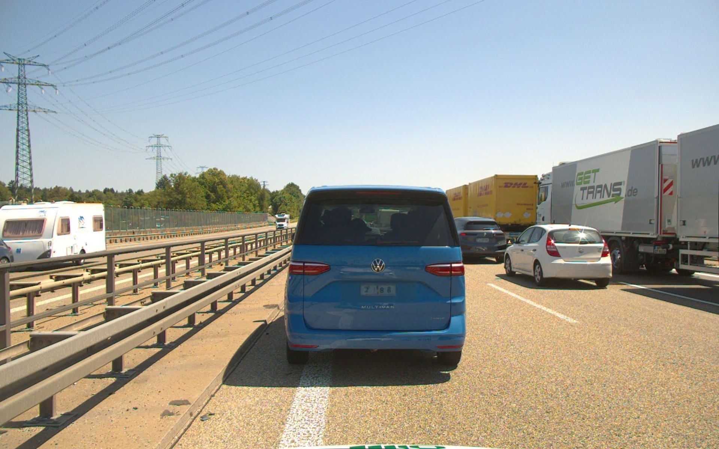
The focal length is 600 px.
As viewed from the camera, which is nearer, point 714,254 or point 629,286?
point 714,254

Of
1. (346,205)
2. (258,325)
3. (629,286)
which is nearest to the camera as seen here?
(346,205)

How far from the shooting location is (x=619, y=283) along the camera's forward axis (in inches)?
608

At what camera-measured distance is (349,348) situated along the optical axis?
5.82 meters

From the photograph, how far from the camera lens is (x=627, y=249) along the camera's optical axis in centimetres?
1802

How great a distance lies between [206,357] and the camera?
6451mm

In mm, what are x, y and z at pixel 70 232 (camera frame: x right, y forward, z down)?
(-11838, 24288, 455)

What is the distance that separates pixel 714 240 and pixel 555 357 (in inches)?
348

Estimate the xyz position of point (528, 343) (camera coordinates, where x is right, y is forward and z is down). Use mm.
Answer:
(2074, 7695, 1490)

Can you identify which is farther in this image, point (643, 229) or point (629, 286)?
point (643, 229)

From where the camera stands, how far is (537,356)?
6.96 metres

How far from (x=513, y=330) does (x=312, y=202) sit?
13.6ft

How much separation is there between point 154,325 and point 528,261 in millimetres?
12144

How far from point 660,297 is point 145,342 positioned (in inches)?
435

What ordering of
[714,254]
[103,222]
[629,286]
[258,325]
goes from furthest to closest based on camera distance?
[103,222], [629,286], [714,254], [258,325]

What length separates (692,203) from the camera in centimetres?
1445

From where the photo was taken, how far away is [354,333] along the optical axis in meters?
5.84

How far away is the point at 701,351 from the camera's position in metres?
7.40

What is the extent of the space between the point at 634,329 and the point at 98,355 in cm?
742

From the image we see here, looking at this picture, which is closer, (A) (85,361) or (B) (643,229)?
(A) (85,361)

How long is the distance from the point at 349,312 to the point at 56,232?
73.3ft

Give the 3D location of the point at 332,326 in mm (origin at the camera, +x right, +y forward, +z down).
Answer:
(-312, 5775, 959)

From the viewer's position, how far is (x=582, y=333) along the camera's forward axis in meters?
8.57
